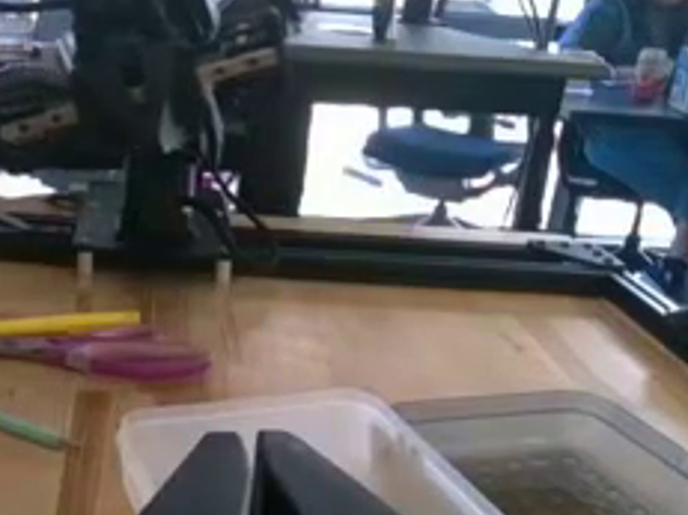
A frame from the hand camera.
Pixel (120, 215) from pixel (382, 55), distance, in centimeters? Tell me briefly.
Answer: Estimated: 44.7cm.
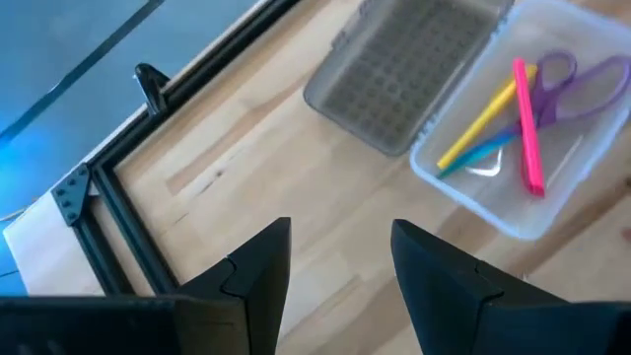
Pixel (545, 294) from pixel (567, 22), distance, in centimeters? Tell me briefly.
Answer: Estimated: 36.9cm.
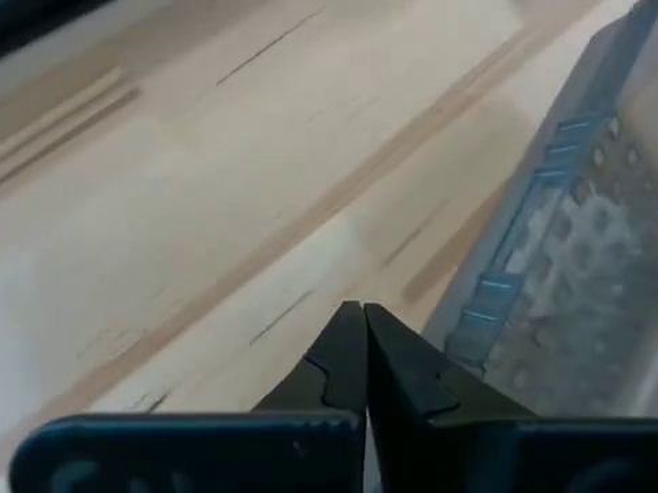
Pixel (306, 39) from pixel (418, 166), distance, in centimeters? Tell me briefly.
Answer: Estimated: 5.8cm.
